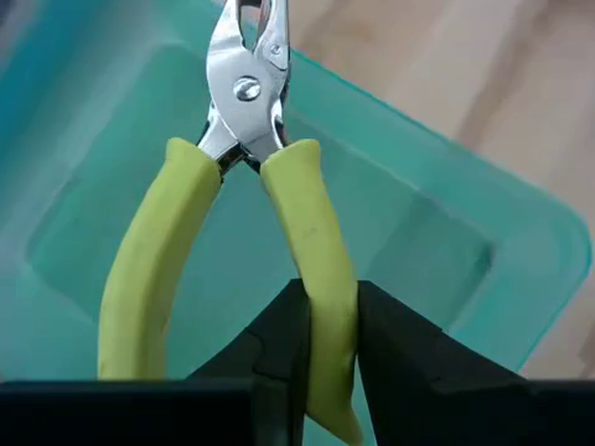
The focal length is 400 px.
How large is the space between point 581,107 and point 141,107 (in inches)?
9.71

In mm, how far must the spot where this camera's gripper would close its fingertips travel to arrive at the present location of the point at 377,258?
113

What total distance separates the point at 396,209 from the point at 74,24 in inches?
9.08

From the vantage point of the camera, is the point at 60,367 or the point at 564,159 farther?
the point at 60,367

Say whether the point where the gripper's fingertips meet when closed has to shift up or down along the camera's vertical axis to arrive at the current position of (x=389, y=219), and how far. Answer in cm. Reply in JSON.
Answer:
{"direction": "up", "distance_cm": 2.2}

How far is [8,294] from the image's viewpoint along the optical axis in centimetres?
24.5

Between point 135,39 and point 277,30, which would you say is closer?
point 277,30

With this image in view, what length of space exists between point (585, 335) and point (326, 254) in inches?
7.16

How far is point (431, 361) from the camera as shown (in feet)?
0.21

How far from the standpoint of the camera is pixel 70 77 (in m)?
0.25

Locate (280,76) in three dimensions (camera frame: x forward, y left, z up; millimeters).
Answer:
(112, 5, 41)

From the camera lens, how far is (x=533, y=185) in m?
0.21

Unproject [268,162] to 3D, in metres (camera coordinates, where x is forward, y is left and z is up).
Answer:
(0.099, 0.007, 0.015)

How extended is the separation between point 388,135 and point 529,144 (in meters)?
0.07

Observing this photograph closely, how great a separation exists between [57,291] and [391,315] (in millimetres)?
229

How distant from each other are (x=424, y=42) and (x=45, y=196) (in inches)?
9.62

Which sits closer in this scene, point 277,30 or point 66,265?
point 277,30

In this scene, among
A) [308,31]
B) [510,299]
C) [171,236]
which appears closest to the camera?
[171,236]

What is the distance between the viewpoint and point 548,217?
0.21 m

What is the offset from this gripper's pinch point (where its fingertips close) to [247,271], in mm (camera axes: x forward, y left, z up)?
(116, 37, -8)

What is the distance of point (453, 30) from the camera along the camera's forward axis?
0.22m

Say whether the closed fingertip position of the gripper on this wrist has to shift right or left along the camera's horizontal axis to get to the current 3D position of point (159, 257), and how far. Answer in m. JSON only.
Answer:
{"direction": "left", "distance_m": 0.041}

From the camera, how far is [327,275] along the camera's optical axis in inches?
3.65

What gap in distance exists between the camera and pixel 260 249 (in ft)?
0.74

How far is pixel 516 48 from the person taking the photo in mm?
218

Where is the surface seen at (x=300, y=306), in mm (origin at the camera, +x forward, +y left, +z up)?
(87, -1, -18)

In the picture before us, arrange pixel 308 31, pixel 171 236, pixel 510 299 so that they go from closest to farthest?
pixel 171 236, pixel 510 299, pixel 308 31
